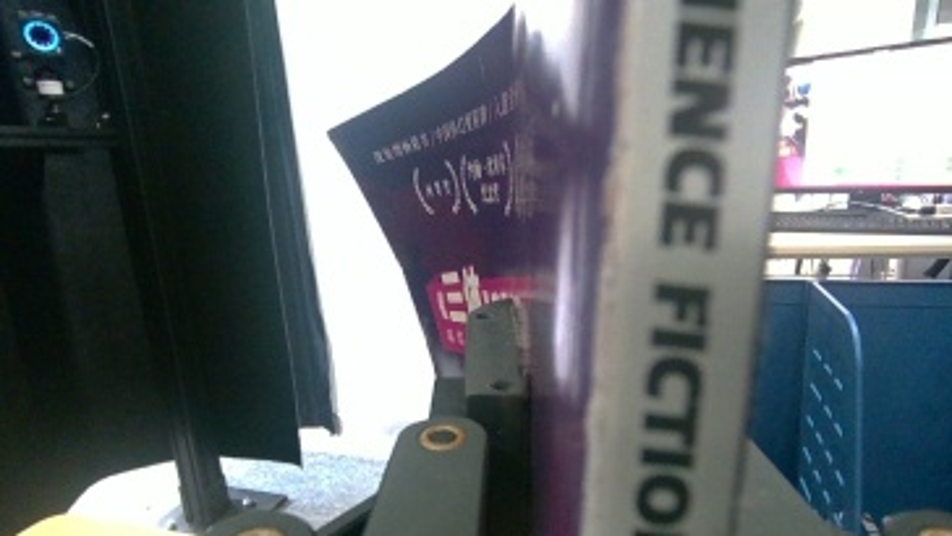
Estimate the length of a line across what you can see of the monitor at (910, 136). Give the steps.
Actual size ≈ 36.6 cm
Endpoints: (907, 44), (912, 188)
Size in pixels = √((912 - 907)² + (188 - 44)²) = 144 px
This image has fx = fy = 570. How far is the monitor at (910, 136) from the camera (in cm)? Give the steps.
Distance from the camera = focal length · actual size / size in pixels = 570 · 36.6 / 144 = 144.9 cm
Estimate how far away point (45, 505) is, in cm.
131.0
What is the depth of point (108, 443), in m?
1.438
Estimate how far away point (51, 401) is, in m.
1.322
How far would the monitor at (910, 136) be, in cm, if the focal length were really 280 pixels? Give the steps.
Distance from the camera = focal length · actual size / size in pixels = 280 · 36.6 / 144 = 71.2 cm
